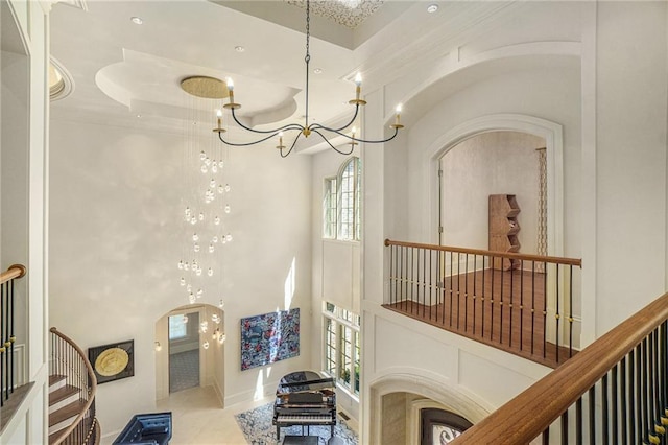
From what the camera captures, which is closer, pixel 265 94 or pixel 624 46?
pixel 624 46

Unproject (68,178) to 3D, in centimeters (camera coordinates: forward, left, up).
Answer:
(600, 480, 80)

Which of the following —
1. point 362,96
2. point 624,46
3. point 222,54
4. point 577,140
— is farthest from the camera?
point 362,96

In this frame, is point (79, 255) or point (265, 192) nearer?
point (79, 255)

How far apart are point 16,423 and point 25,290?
80 centimetres

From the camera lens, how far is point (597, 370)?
1.01m

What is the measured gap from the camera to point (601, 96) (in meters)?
2.40

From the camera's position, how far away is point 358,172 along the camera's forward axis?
7.52m

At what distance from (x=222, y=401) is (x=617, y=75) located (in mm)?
8811

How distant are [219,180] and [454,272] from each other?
17.7 ft

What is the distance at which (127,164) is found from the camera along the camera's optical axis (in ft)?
21.5

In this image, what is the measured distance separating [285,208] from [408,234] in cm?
455

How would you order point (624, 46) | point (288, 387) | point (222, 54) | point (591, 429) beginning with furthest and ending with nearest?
point (288, 387) → point (222, 54) → point (624, 46) → point (591, 429)

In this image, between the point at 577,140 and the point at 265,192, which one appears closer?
the point at 577,140

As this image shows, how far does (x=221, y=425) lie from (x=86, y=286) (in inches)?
156

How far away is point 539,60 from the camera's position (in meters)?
3.03

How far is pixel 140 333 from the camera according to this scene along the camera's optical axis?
675cm

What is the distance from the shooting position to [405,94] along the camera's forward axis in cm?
403

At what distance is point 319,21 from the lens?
138 inches

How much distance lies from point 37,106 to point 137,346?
5804 millimetres

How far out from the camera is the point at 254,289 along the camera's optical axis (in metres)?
8.02

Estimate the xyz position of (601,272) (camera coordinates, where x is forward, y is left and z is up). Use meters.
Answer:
(2.39, -1.93, -0.36)

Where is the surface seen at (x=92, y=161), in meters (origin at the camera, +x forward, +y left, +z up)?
(6.20, 4.51, 1.14)
